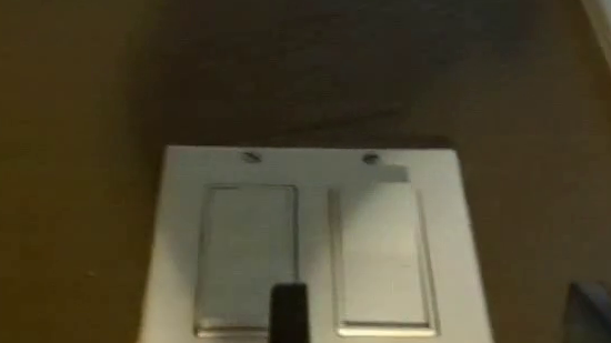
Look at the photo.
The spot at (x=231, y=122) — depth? 13.1 inches.
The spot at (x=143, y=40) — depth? 14.5 inches.
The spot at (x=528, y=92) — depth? 13.9 inches.
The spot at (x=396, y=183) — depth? 12.0 inches.
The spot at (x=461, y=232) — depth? 11.5 inches.
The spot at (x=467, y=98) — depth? 13.8 inches.
